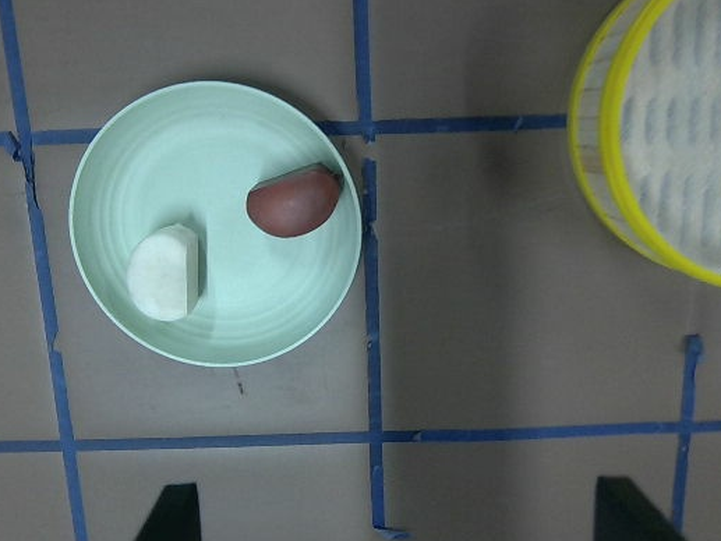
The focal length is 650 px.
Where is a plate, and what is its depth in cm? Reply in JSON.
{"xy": [181, 154], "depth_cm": 44.9}
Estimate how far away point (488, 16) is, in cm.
43.3
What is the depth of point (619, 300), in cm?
47.8
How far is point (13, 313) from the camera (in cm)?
48.1
